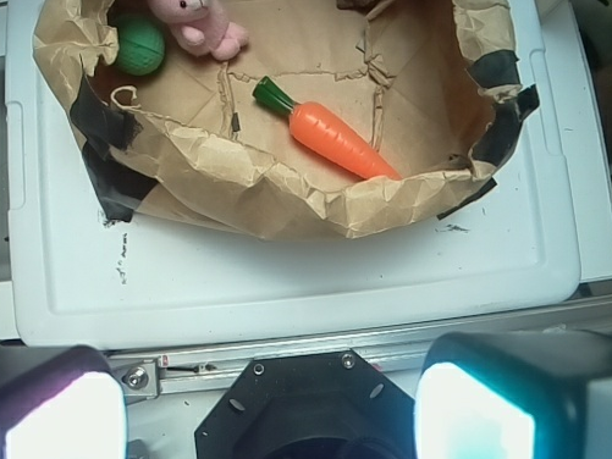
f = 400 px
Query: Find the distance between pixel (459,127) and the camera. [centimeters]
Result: 29.4 cm
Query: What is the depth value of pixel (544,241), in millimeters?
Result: 302 mm
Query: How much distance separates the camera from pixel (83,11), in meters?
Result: 0.192 m
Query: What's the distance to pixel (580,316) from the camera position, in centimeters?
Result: 30.0 cm
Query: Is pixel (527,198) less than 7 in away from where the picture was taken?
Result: no
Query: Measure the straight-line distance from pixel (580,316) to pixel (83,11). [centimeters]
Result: 37.7 cm
